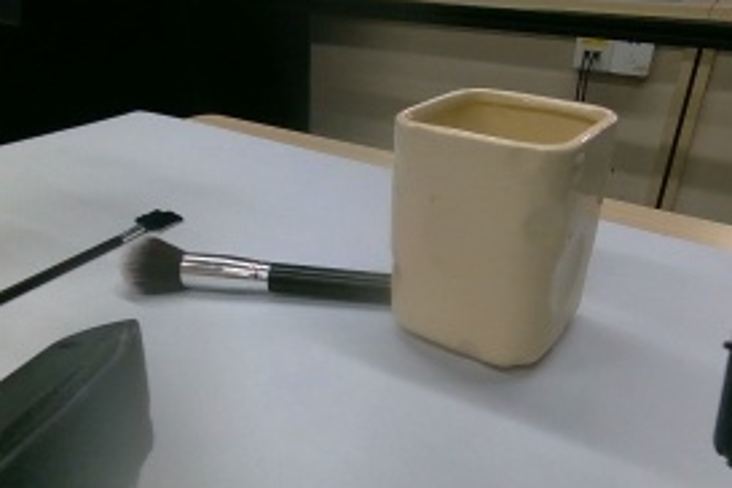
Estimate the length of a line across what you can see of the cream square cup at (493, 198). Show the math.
Actual size: about 13.1 cm
Edges: (467, 355), (511, 93)
Apparent size = sqrt((511 - 467)^2 + (355 - 93)^2) = 266 px
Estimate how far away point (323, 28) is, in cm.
171.9
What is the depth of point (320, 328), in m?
0.305
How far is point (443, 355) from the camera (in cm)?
28.6
